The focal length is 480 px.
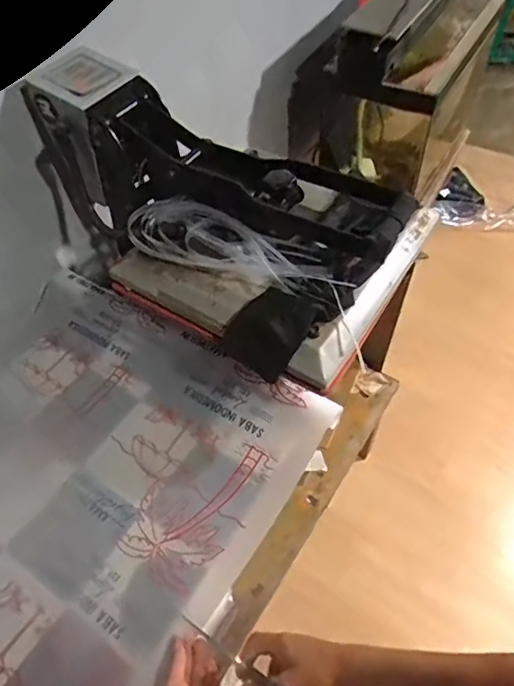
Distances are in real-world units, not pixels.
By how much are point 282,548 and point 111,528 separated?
525 mm

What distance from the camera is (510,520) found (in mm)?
1704

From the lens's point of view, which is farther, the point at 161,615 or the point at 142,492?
the point at 142,492

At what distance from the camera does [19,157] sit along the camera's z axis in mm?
826

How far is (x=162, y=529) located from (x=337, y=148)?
4.208 ft

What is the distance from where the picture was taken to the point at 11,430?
2.547 feet

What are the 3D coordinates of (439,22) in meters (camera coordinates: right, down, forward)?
(0.623, -1.093, 1.626)

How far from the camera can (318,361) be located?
23.70 inches

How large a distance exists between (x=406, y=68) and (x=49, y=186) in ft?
4.300

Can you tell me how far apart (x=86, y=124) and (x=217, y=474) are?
1.883 ft

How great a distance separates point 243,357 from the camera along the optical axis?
2.135 feet

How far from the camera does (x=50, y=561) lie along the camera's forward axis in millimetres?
648

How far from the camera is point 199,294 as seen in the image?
68.7 cm

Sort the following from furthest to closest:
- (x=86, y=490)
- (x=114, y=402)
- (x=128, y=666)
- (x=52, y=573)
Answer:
(x=114, y=402), (x=86, y=490), (x=52, y=573), (x=128, y=666)

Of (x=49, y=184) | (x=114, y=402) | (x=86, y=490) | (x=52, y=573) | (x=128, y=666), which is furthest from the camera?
(x=49, y=184)

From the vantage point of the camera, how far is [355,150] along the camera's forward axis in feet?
4.801

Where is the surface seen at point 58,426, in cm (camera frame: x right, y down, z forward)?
(-32.4, 13.7, 77.9)

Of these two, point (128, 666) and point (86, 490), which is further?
point (86, 490)

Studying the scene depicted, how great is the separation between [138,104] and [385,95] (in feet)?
2.596

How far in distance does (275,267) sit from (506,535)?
156.7 cm

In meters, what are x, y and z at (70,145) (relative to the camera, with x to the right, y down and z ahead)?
(-0.308, -0.326, 0.788)

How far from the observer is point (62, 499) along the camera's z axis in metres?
0.700

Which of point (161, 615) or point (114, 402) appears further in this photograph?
point (114, 402)
